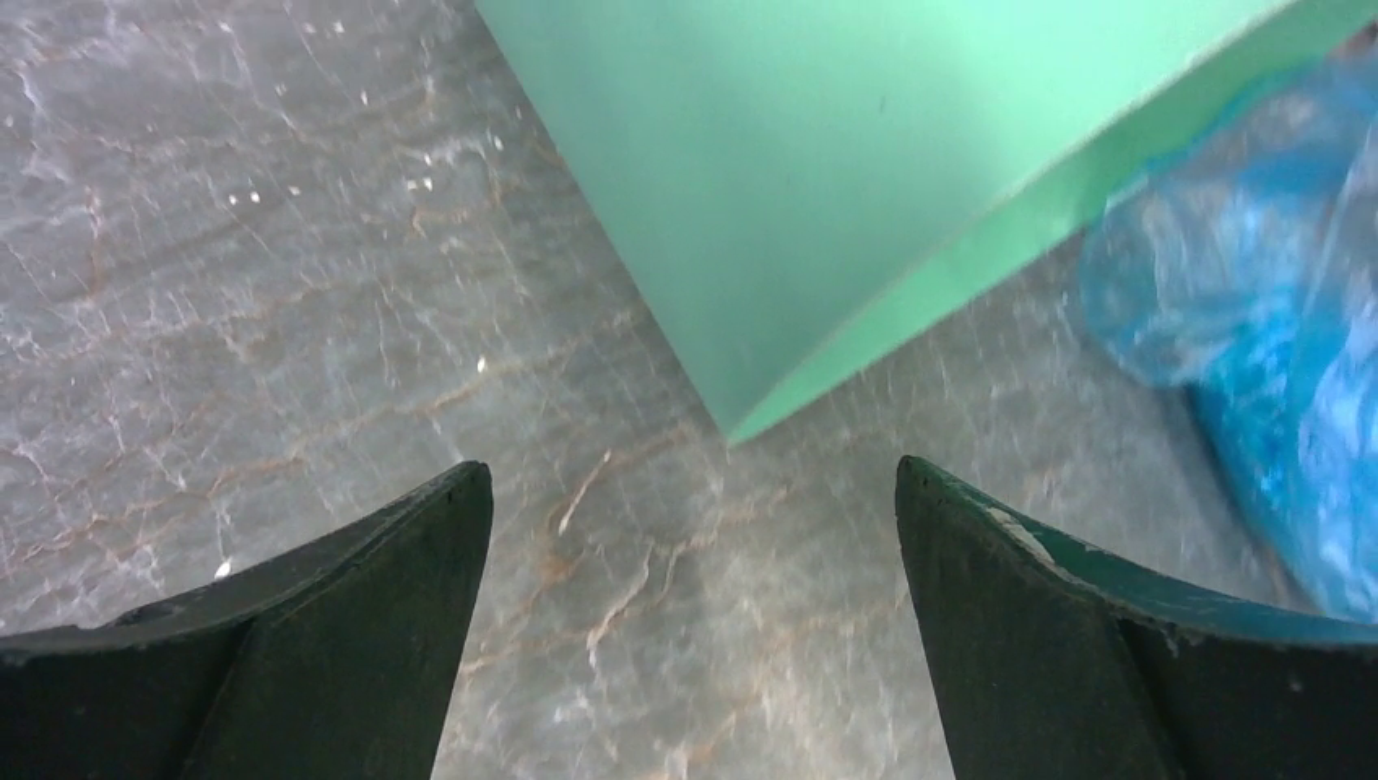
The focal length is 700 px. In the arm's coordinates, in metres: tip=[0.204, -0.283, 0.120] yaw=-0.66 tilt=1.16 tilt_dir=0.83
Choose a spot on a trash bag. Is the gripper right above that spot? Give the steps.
Trash bag: pixel (1227, 275)
Going straight down, the gripper lands at: (641, 523)
Error right in the image: about 0.200 m
Error up in the image: about 0.082 m
Image right, in the arm's axes = (cos(yaw), sin(yaw)) = (cos(-0.66), sin(-0.66)) = (0.790, -0.613)
Image up, in the arm's axes = (-sin(yaw), cos(yaw)) = (0.613, 0.790)
Move = error right * image right + error up * image up = 0.200 * (0.790, -0.613) + 0.082 * (0.613, 0.790) = (0.208, -0.058) m
Goal = tip + move = (0.204, -0.283) + (0.208, -0.058) = (0.412, -0.341) m
Length of the move = sqrt(0.208^2 + (-0.058)^2) = 0.216 m
Lined up (within 0.02 m)? 0.216 >= 0.02, so no
